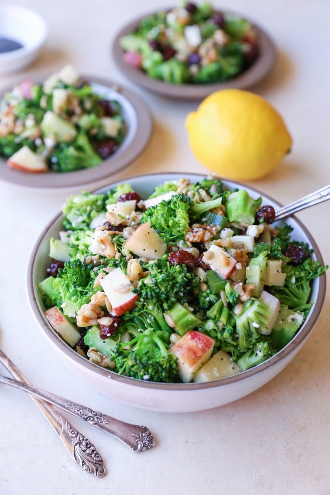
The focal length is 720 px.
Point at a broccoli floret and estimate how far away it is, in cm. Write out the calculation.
Location: (146, 359)
Edges: (114, 348), (177, 369)
Apparent span = √((177 - 114)² + (369 - 348)²) = 66 px
True span ≈ 3.9 cm
Distance from the camera = focal length · true span / apparent span = 720 · 3.9 / 66 = 42.5 cm
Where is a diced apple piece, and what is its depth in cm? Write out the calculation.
Location: (192, 353)
Edges: (181, 379), (200, 333)
Apparent span = √((200 - 181)² + (379 - 333)²) = 50 px
True span ≈ 3.0 cm
Distance from the camera = focal length · true span / apparent span = 720 · 3.0 / 50 = 43.2 cm
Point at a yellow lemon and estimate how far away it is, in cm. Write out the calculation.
Location: (238, 134)
Edges: (186, 117), (287, 151)
Apparent span = √((287 - 186)² + (151 - 117)²) = 107 px
True span ≈ 8.9 cm
Distance from the camera = focal length · true span / apparent span = 720 · 8.9 / 107 = 59.9 cm
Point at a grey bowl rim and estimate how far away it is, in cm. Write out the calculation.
Location: (157, 385)
Edges: (31, 308), (320, 311)
Apparent span = √((320 - 31)² + (311 - 308)²) = 289 px
True span ≈ 17.5 cm
Distance from the camera = focal length · true span / apparent span = 720 · 17.5 / 289 = 43.6 cm
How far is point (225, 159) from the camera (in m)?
0.601
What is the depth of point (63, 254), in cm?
50.0
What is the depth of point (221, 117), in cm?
59.4
